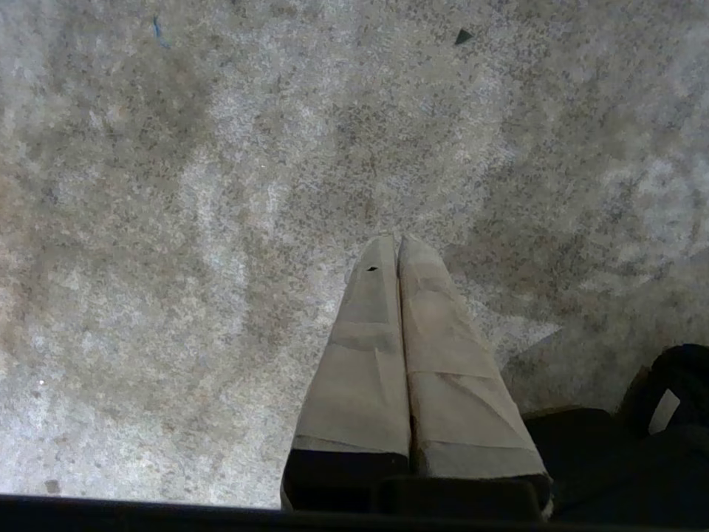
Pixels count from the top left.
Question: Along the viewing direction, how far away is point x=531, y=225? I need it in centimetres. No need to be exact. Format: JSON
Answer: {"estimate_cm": 44}

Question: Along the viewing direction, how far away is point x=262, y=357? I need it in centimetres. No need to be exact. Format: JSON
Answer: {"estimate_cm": 50}

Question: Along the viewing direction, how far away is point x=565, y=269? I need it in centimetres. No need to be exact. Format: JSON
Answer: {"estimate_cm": 46}

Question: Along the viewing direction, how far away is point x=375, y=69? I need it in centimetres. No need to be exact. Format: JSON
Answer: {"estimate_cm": 40}

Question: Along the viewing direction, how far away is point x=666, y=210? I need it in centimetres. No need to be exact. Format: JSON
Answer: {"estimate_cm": 44}

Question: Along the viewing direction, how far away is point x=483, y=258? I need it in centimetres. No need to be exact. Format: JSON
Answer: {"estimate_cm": 46}

